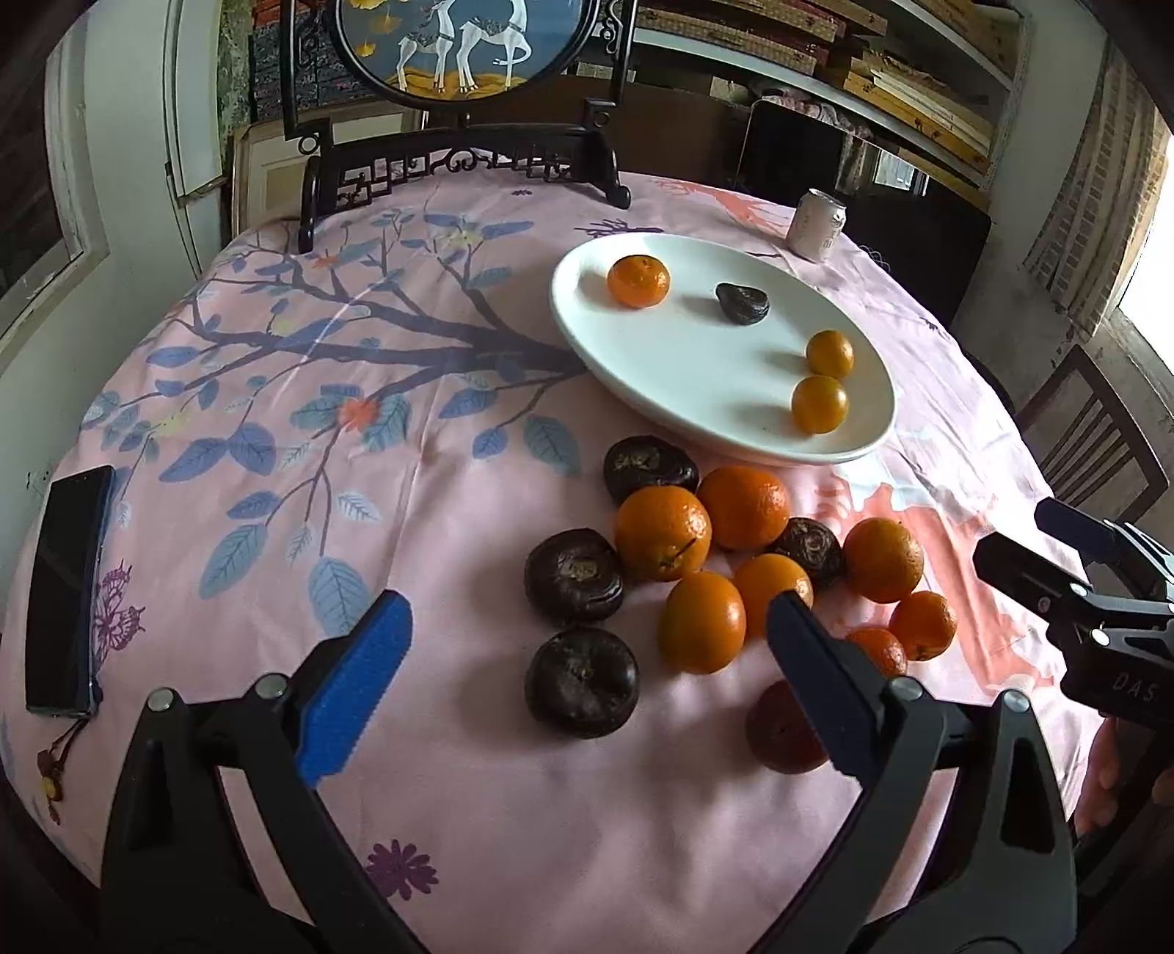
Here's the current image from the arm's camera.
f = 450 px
Give three numbers, x, y, z, in mm: the position of the tangerine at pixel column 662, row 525 relative to the camera, with axes x forward, y left, z up.

(170, -28, -23)

